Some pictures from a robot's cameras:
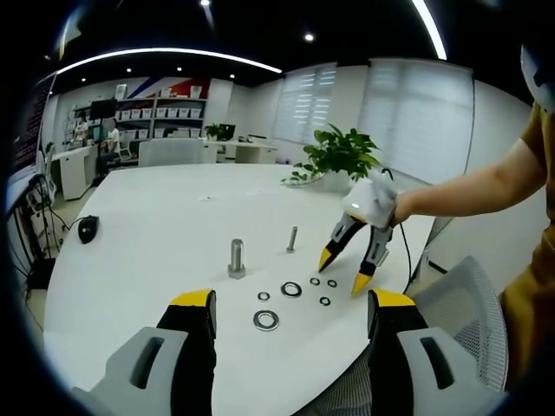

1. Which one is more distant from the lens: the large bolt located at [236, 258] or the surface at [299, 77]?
the surface at [299, 77]
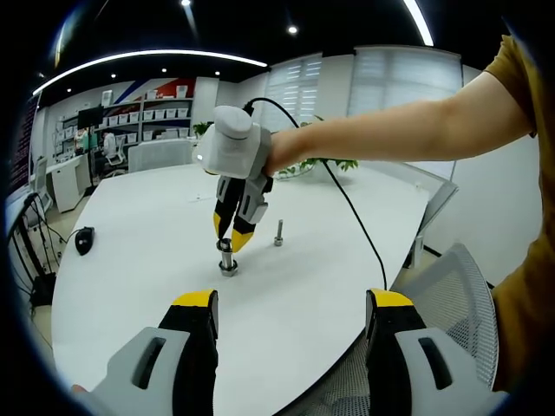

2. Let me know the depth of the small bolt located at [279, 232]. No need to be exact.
approx. 39 cm
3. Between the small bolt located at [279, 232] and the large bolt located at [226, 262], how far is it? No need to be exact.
approx. 14 cm
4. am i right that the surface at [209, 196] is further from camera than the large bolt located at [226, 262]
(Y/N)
Y
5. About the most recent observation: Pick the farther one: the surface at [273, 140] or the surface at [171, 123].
the surface at [171, 123]
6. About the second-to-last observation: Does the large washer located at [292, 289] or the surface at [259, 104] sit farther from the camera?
the surface at [259, 104]
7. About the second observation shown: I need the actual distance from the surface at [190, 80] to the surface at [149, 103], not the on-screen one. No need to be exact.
approx. 135 cm
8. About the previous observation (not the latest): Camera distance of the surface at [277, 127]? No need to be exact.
approx. 408 cm
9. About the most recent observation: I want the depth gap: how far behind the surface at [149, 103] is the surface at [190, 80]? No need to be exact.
approx. 51 cm
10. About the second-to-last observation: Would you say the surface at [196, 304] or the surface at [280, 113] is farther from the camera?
the surface at [280, 113]
